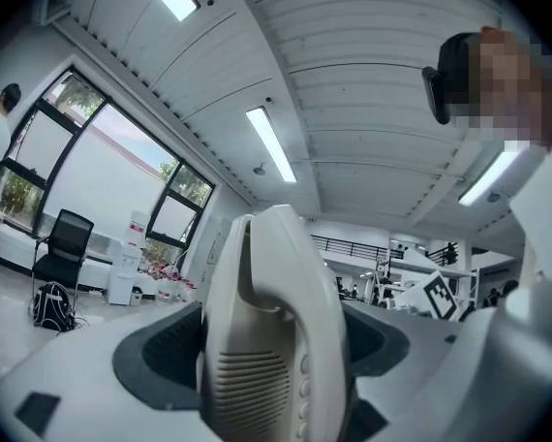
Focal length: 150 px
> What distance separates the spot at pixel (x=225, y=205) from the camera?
~3.13 m.
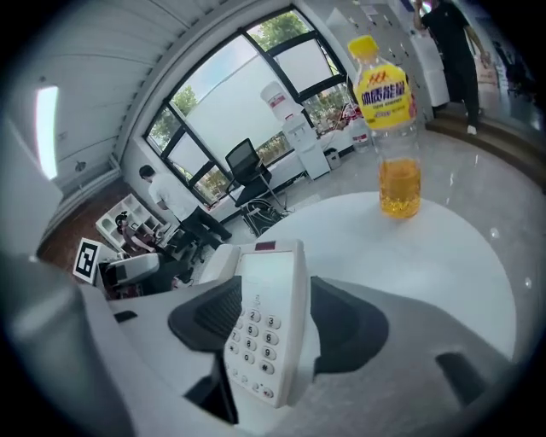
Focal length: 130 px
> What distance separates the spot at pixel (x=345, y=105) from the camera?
~1.48 m.
